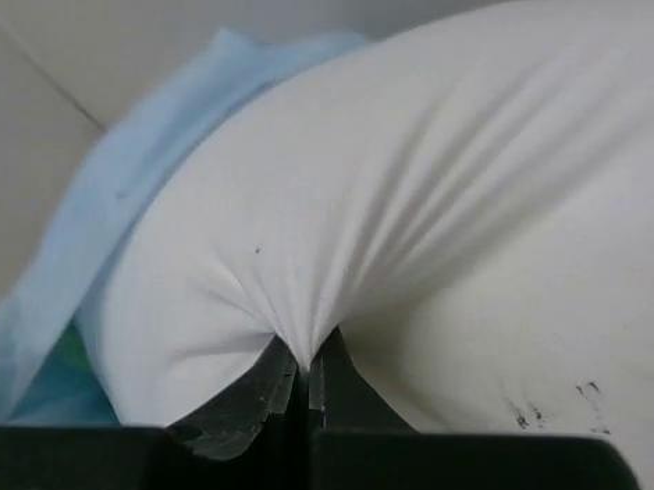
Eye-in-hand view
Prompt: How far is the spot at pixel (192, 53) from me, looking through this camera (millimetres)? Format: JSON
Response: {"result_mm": 596}

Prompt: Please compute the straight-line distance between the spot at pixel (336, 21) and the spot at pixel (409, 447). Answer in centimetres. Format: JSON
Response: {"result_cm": 49.8}

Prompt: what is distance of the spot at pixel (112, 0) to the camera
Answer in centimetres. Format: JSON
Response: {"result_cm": 55.5}

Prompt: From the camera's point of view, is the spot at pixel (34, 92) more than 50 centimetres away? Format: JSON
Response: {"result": true}

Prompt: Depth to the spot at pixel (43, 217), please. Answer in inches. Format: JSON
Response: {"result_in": 32.1}

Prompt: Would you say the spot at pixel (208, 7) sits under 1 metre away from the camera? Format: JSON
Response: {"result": true}

